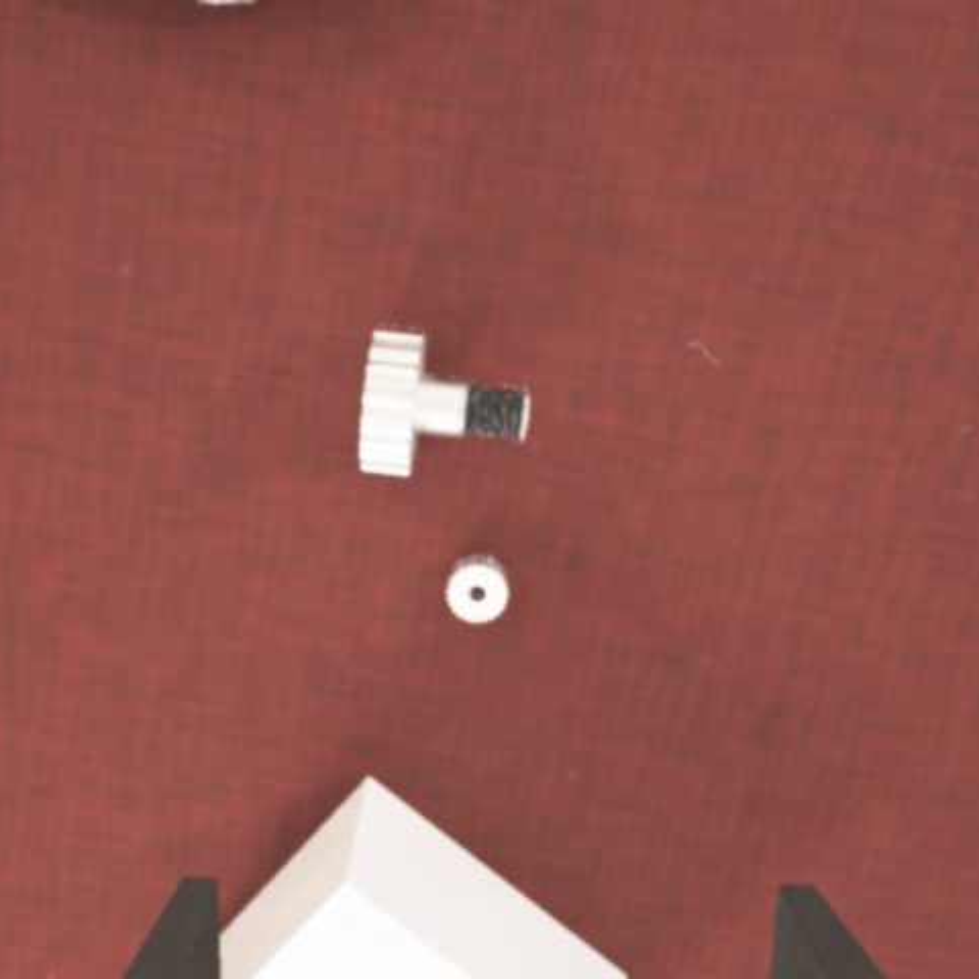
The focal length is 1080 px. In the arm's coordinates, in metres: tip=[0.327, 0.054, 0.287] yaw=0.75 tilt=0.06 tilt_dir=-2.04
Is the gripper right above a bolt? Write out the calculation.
Bolt: at (425, 402)
Spot straight below the gripper: (498, 507)
Offset right in the image: about -0.024 m
Offset up in the image: about 0.043 m
Image right, in the arm's axes = (cos(yaw), sin(yaw)) = (cos(0.75), sin(0.75)) = (0.732, 0.682)
Image up, in the arm's axes = (-sin(yaw), cos(yaw)) = (-0.682, 0.732)
Move = offset right * image right + offset up * image up = -0.024 * (0.732, 0.682) + 0.043 * (-0.682, 0.732) = (-0.047, 0.015) m
New position = tip + move = (0.327, 0.054) + (-0.047, 0.015) = (0.280, 0.069) m
Length of the move = sqrt((-0.047)^2 + 0.015^2) = 0.049 m
Lined up (within 0.02 m)? 0.049 >= 0.02, so no
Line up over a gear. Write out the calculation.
Gear: at (478, 598)
Spot straight below the gripper: (498, 507)
Offset right in the image: about -0.006 m
Offset up in the image: about -0.031 m
Image right, in the arm's axes = (cos(yaw), sin(yaw)) = (cos(0.75), sin(0.75)) = (0.732, 0.682)
Image up, in the arm's axes = (-sin(yaw), cos(yaw)) = (-0.682, 0.732)
Move = offset right * image right + offset up * image up = -0.006 * (0.732, 0.682) + (-0.031) * (-0.682, 0.732) = (0.017, -0.027) m
New position = tip + move = (0.327, 0.054) + (0.017, -0.027) = (0.344, 0.027) m
Length of the move = sqrt(0.017^2 + (-0.027)^2) = 0.032 m
Lined up before the move (within 0.02 m)? 0.032 >= 0.02, so no
